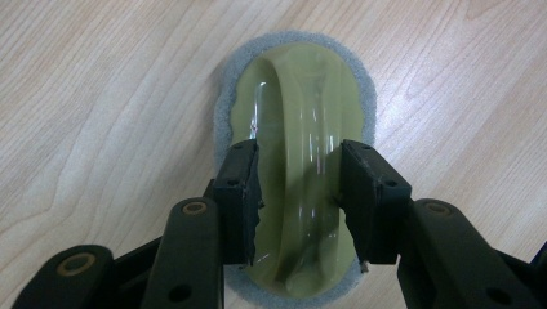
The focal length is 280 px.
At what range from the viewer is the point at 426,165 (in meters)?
0.16

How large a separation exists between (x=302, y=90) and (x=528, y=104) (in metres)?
0.16

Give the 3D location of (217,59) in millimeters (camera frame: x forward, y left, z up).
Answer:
(153, 31, 52)

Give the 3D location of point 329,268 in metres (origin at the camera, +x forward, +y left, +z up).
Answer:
(0.100, -0.020, -0.041)

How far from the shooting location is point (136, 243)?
0.15 meters

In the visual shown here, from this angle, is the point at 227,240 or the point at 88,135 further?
the point at 88,135

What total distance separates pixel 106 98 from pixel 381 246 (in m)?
0.15

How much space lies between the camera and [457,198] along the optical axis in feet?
0.54

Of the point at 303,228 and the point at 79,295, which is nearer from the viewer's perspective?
the point at 79,295

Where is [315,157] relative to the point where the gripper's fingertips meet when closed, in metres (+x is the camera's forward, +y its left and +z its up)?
(-0.018, -0.005, 0.006)

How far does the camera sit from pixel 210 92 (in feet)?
0.51

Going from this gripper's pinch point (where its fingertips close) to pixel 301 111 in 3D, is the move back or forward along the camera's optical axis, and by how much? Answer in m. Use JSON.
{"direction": "back", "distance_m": 0.019}

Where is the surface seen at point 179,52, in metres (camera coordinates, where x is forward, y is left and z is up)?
(0.152, 0.051, 0.056)

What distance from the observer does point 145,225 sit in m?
0.15

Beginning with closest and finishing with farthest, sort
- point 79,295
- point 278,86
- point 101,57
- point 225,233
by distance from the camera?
point 79,295 < point 225,233 < point 278,86 < point 101,57

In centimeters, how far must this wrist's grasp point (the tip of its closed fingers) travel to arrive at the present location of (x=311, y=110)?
2.9

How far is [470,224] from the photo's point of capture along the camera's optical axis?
0.212 feet

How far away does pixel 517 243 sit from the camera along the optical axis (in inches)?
6.62

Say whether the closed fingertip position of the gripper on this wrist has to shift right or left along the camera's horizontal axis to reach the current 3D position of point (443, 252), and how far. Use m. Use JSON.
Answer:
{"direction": "right", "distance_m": 0.024}

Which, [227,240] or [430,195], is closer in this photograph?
[227,240]

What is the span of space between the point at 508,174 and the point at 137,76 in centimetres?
22.2

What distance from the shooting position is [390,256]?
7.8 centimetres

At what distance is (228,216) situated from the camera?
2.99 inches

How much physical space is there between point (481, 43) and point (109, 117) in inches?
8.52

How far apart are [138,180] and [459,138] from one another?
0.19 m

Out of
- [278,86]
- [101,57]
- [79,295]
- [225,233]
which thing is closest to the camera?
[79,295]

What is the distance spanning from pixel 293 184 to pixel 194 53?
10.1cm
